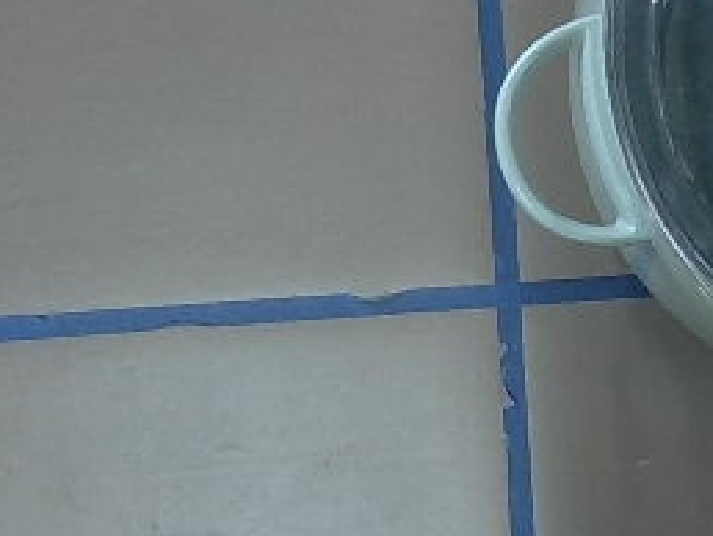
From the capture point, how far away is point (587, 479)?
1.716 ft

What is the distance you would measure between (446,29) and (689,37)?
0.376 ft

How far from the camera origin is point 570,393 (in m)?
0.523

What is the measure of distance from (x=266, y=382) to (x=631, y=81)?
0.215 m

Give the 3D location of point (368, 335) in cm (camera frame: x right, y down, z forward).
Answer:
(0.5, 2.8, 53.2)

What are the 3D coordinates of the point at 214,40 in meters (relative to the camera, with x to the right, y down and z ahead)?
(-0.056, -0.091, 0.535)

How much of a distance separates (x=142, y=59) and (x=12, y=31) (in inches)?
2.06

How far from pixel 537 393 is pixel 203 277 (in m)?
0.144

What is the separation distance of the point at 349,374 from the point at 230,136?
0.107 m

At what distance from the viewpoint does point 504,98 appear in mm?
397

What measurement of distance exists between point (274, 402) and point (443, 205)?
0.347ft

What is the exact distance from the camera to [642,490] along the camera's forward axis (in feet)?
1.708

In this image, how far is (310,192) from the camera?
532 mm

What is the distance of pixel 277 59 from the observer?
1.745ft

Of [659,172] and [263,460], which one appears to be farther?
[263,460]

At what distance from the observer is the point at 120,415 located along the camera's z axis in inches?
21.44

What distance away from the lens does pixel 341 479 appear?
535 millimetres

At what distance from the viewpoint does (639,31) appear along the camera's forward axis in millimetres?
395

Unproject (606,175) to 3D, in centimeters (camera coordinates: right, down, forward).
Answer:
(8.0, -3.0, 40.8)

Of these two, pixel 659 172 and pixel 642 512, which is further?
pixel 642 512
